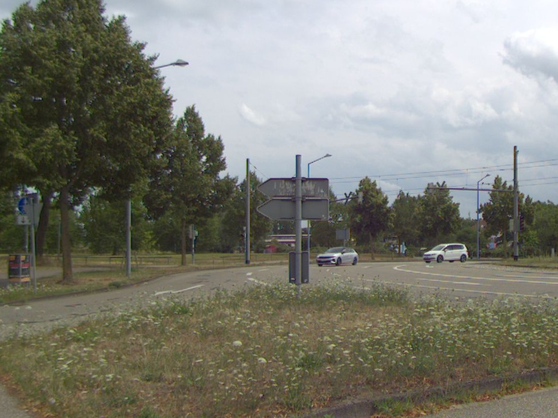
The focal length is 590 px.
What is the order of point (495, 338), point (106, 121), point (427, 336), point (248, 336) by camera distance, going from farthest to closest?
1. point (106, 121)
2. point (248, 336)
3. point (495, 338)
4. point (427, 336)

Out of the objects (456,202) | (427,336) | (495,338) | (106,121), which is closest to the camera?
(427,336)

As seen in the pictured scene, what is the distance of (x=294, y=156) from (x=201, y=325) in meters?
6.61

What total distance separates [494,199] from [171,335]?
70.8 meters

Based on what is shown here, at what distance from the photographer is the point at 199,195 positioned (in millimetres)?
45057

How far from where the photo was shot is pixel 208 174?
43124 millimetres

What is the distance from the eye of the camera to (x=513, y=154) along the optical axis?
44782 millimetres

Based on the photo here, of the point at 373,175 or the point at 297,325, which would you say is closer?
the point at 297,325

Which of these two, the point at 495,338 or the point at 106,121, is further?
the point at 106,121

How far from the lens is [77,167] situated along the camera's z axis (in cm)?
2476

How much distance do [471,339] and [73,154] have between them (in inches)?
897

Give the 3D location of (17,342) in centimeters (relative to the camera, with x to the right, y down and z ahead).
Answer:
(-357, 178, 852)

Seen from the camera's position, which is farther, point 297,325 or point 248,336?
point 297,325

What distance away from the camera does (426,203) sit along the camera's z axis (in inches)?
2839

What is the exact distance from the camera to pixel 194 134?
44.0m

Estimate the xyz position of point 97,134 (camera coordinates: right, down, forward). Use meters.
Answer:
(-6.34, -2.50, 21.94)

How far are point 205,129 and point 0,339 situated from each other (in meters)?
36.6

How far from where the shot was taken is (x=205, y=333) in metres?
8.68

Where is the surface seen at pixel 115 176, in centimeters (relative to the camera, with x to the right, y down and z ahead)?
(-687, -132, 2619)

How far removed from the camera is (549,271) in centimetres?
2335

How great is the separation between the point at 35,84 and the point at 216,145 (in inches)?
872

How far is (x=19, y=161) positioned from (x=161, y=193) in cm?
1999

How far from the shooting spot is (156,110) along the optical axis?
23748 millimetres
